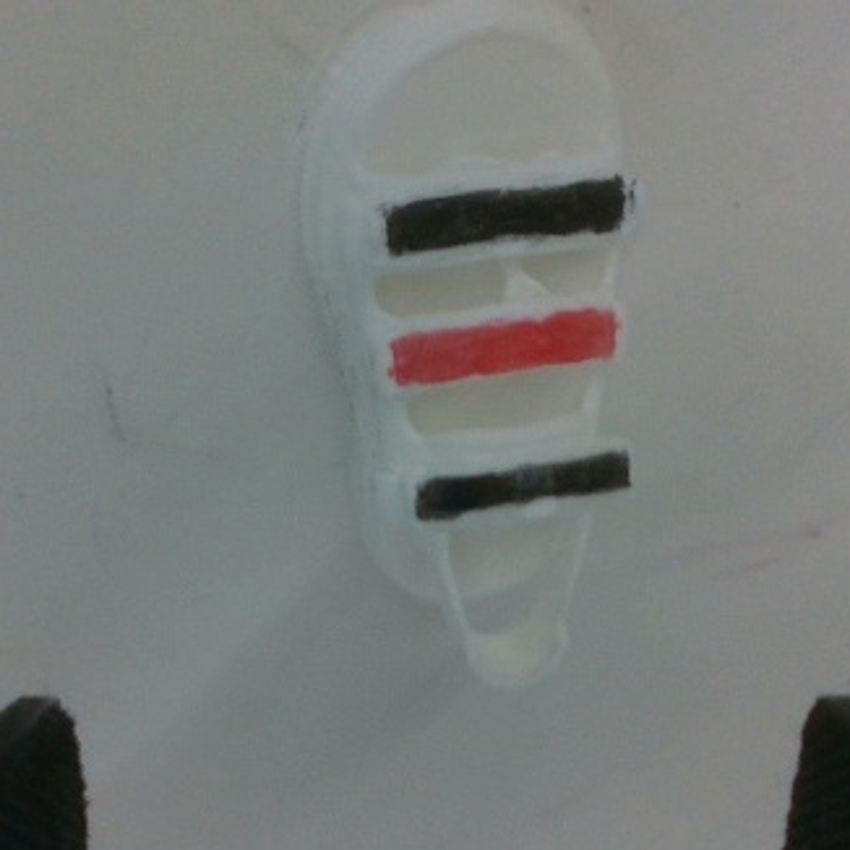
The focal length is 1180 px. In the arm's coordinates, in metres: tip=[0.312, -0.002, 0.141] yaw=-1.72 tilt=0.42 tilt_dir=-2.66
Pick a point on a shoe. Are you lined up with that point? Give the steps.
Shoe: pixel (470, 329)
Going straight down, the gripper lands at: (251, 220)
Error right in the image ≈ 0.029 m
Error up in the image ≈ -0.004 m
Image right, in the arm's axes = (cos(yaw), sin(yaw)) = (cos(-1.72), sin(-1.72)) = (-0.149, -0.989)
Image up, in the arm's axes = (-sin(yaw), cos(yaw)) = (0.989, -0.149)
Move = error right * image right + error up * image up = 0.029 * (-0.149, -0.989) + (-0.004) * (0.989, -0.149) = (-0.008, -0.028) m
Goal = tip + move = (0.312, -0.002) + (-0.008, -0.028) = (0.304, -0.030) m
Length of the move = sqrt((-0.008)^2 + (-0.028)^2) = 0.029 m
Lined up (within 0.02 m)? 0.029 >= 0.02, so no
